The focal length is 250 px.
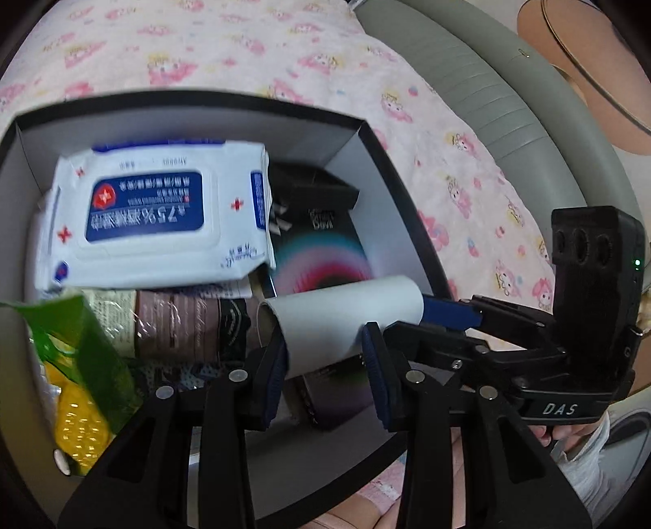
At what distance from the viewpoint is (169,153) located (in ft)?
0.421

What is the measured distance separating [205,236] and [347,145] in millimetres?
168

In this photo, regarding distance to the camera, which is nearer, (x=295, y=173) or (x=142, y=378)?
(x=142, y=378)

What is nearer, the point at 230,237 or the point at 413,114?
the point at 230,237

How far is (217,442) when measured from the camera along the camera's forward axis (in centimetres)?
4.6

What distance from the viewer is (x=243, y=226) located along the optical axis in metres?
0.137

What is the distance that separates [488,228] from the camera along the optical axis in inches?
14.76

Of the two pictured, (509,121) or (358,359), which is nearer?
(358,359)

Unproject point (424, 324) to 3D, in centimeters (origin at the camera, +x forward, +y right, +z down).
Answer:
(15.7, 6.8, 4.0)

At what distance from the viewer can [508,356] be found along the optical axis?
0.083 metres

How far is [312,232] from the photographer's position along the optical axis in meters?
0.204

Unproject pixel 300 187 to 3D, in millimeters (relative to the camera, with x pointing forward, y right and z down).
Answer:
(181, -18, -58)

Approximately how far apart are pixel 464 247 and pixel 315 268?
24.9cm

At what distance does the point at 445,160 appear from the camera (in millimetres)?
410

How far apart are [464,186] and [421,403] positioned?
1.482 feet

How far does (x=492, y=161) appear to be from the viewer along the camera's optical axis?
19.02 inches

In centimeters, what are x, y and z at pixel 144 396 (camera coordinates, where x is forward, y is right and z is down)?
(10.1, -10.3, 7.6)

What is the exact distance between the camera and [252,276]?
0.164 m

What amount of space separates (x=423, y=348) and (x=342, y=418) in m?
0.094

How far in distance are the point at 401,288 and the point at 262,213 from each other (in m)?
0.094

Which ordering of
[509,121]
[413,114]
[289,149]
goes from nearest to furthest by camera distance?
[289,149] → [413,114] → [509,121]

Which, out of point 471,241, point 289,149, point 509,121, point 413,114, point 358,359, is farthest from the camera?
point 509,121

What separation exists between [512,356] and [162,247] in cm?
18.0
